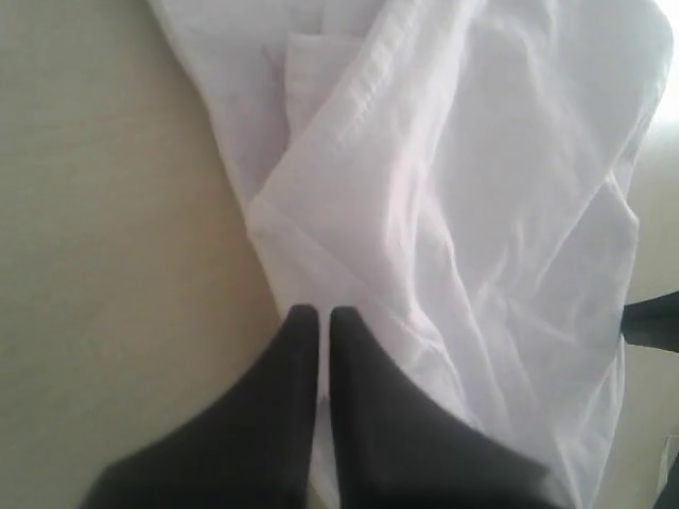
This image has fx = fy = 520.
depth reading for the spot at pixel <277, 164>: 17.6 cm
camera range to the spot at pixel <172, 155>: 15.2 cm
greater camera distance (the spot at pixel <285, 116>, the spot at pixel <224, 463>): the spot at pixel <285, 116>
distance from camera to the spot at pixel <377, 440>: 6.3 cm
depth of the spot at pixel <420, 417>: 7.0 cm
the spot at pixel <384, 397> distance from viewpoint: 7.6 cm
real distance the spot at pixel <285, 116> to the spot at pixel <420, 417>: 12.9 cm
